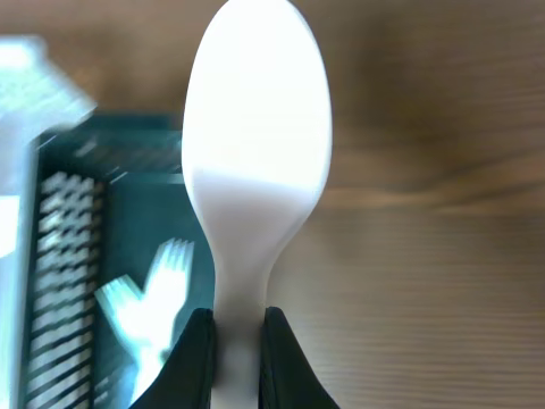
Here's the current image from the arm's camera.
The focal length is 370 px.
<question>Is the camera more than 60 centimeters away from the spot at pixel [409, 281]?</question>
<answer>No</answer>
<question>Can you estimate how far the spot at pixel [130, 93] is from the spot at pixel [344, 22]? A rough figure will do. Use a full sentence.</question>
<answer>The distance separating the spot at pixel [344, 22] and the spot at pixel [130, 93] is roughly 18 centimeters.</answer>
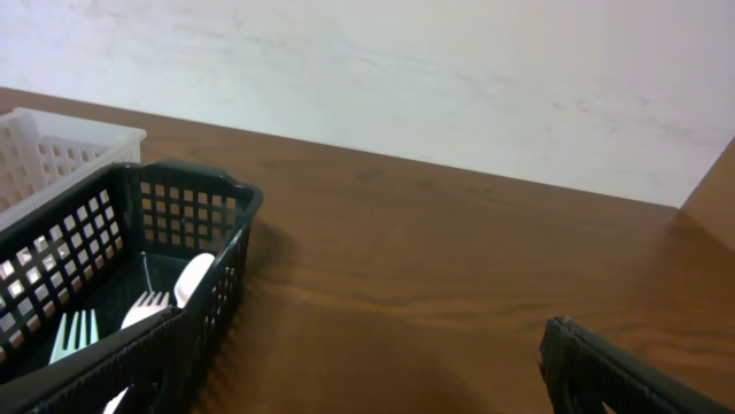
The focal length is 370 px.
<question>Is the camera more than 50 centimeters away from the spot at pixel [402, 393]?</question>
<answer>No</answer>
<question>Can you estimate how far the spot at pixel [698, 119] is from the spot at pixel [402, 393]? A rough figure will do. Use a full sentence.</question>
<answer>The distance separating the spot at pixel [402, 393] and the spot at pixel [698, 119] is roughly 63 centimeters.</answer>
